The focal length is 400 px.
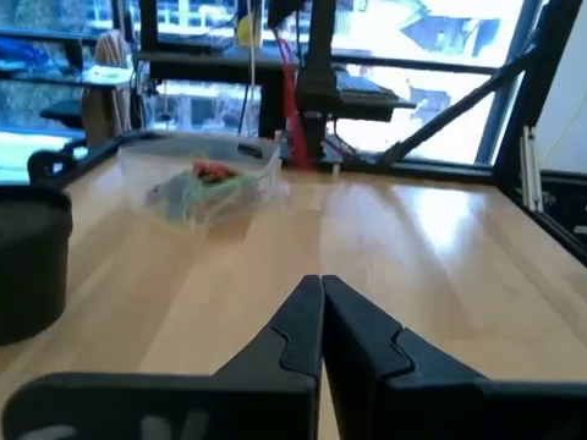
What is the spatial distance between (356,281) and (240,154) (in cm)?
33.1

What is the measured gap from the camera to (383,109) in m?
1.121

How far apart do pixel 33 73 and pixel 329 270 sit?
7.057 ft

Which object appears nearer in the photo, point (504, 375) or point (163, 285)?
point (504, 375)

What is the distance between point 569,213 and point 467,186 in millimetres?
203

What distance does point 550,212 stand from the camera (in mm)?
757

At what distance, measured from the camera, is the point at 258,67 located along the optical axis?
100.9cm

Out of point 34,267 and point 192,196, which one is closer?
point 34,267

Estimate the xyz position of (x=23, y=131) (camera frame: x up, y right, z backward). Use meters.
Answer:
(0.800, -2.431, -3.416)

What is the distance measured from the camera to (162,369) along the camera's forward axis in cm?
29.0

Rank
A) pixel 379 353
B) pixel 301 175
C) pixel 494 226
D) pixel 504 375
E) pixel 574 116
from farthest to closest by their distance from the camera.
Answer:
pixel 574 116, pixel 301 175, pixel 494 226, pixel 504 375, pixel 379 353

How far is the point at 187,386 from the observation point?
0.034 m

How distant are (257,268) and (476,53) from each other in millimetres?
3399

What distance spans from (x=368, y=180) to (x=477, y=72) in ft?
10.015

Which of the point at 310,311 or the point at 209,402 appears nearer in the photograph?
the point at 209,402

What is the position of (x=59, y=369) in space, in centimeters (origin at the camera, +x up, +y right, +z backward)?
(-11.0, -17.2, -27.9)

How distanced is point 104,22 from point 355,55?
74.88 inches

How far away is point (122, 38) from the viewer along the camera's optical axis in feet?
7.539

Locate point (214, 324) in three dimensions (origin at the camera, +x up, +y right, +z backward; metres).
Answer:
(-0.091, -0.069, -0.341)

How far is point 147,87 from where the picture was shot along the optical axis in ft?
3.631

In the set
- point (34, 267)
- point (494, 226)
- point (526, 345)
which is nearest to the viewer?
point (34, 267)

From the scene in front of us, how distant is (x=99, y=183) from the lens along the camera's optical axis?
59.3 cm

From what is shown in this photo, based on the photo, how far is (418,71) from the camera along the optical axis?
321.6 centimetres
